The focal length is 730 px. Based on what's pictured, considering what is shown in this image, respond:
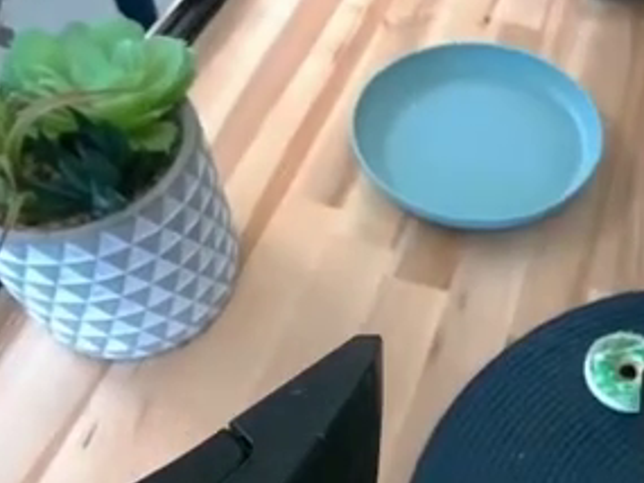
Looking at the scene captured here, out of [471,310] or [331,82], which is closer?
[471,310]

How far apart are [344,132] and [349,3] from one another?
0.17 m

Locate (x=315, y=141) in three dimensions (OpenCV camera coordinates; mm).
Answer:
(-2, -77, 571)

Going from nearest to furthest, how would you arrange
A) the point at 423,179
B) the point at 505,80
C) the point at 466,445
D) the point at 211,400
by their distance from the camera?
1. the point at 466,445
2. the point at 211,400
3. the point at 423,179
4. the point at 505,80

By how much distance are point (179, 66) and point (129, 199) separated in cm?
7.5

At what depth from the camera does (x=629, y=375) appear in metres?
0.41

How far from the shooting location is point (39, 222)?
0.38m

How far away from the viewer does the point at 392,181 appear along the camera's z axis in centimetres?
53.3

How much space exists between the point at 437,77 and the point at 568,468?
335 millimetres

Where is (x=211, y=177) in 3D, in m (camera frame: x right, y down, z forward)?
(-0.059, -0.036, 0.431)

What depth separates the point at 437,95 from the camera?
589 millimetres

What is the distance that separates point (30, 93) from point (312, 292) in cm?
20.0

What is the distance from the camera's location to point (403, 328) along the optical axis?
46.1 cm

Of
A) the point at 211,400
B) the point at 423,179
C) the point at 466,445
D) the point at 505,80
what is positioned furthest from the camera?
the point at 505,80

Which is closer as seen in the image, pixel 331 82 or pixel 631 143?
pixel 631 143

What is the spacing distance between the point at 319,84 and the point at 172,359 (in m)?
0.26

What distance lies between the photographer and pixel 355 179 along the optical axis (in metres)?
0.54

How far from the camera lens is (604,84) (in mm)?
582

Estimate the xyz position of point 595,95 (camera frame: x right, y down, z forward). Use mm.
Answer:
(225, -121, 576)

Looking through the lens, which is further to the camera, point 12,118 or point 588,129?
point 588,129

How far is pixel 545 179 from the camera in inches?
20.50

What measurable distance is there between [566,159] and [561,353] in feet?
0.55

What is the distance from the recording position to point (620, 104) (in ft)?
1.85
